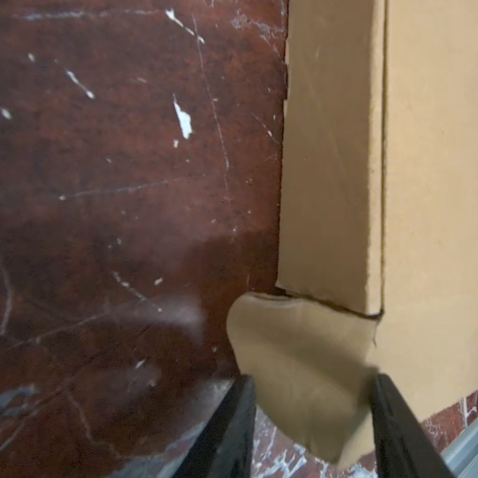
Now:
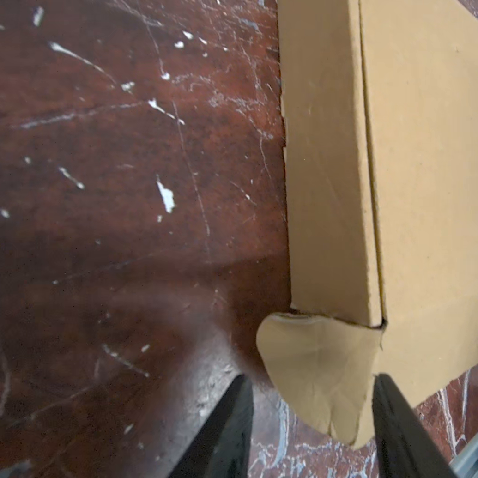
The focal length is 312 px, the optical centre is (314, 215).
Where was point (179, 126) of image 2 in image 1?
[199, 45]
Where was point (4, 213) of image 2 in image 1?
[5, 113]
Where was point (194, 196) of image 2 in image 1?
[213, 124]
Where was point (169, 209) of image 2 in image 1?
[186, 134]
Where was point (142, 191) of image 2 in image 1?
[158, 111]
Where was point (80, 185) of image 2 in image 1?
[90, 94]
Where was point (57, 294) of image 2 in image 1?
[64, 212]
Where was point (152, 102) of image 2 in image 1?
[170, 13]
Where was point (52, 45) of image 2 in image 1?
out of view
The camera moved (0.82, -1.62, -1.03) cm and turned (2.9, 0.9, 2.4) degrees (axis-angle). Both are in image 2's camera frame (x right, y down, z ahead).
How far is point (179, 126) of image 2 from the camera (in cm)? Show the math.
Same point in image 1: (199, 45)
Lens distortion: small, but non-square pixels can throw off triangulation
Depth by eye ≈ 12.2 cm
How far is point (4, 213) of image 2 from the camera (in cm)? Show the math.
Same point in image 1: (5, 113)
Lens distortion: small, but non-square pixels can throw off triangulation
Depth by eye ≈ 8.8 cm
